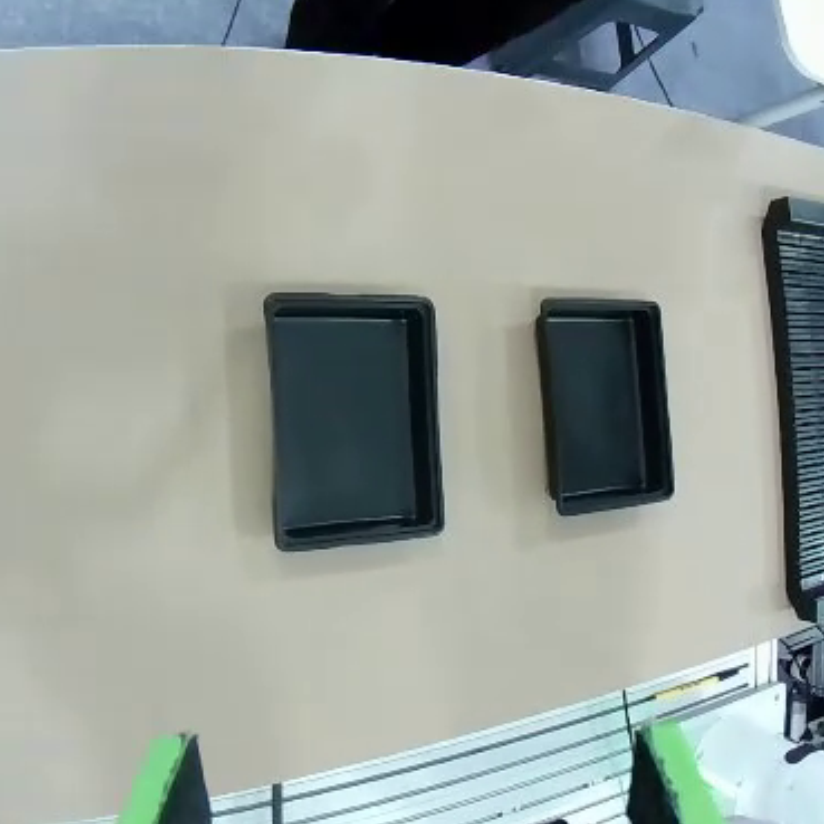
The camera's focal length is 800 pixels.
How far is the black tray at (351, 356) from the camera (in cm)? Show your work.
Actual size ≈ 19.1 cm
Edge pixels: (349, 294), (359, 542)
Size in pixels = √((359 - 349)² + (542 - 294)²) = 248 px
Depth = focal length × actual size / size in pixels = 800 × 19.1 / 248 = 61.6 cm
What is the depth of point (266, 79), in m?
0.58
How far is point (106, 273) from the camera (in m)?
0.55
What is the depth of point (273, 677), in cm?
61.9
